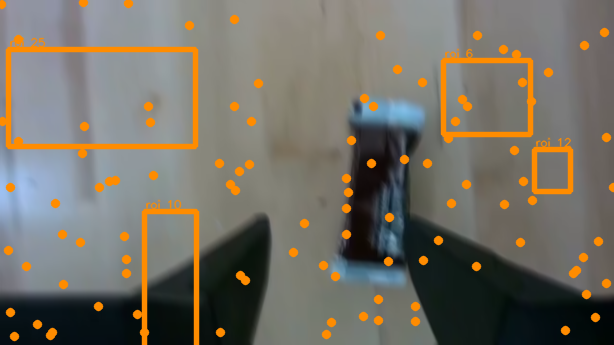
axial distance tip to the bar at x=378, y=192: 15 mm
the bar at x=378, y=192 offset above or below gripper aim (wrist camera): Up: 8 mm
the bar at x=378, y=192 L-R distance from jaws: Right: 17 mm
